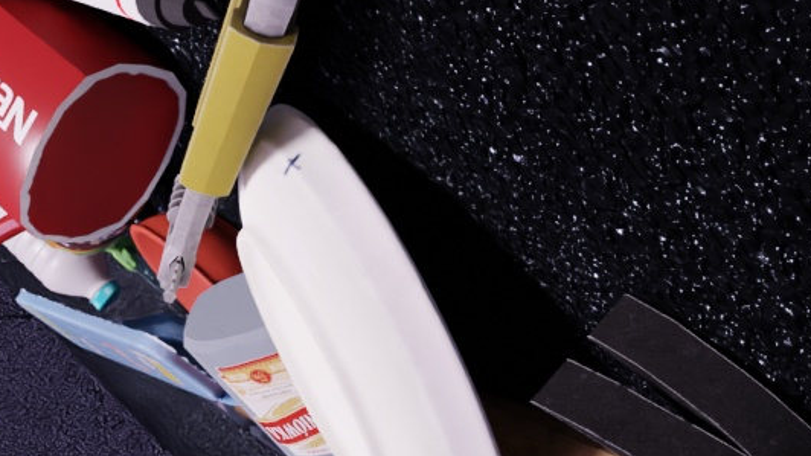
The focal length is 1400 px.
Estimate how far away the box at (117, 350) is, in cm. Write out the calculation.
Endpoints: (16, 301), (220, 387)
Actual span ~ 13.9 cm
Span in the image = sqrt((220 - 16)**2 + (387 - 301)**2) = 221 px
Depth = focal length * actual span / span in the image = 1400 * 13.9 / 221 = 88.1 cm
